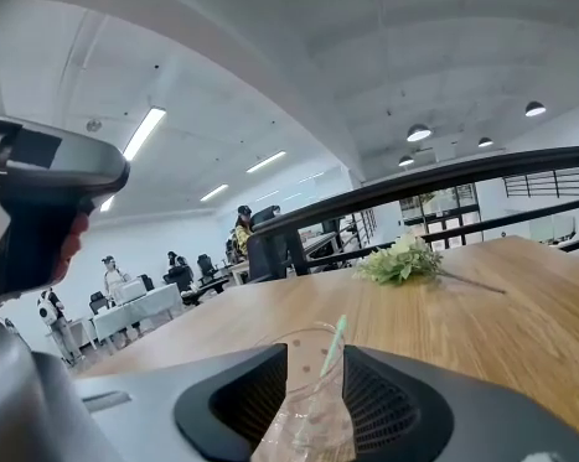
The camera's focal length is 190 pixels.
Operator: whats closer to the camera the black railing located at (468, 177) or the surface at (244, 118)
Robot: the black railing located at (468, 177)
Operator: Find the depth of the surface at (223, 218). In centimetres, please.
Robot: 684.8 centimetres
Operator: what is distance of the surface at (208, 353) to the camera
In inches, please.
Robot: 13.4 inches
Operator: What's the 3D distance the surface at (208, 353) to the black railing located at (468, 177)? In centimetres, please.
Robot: 93.1 centimetres
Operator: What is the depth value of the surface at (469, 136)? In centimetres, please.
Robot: 439.6 centimetres
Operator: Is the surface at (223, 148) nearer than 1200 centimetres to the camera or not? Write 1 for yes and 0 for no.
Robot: 1
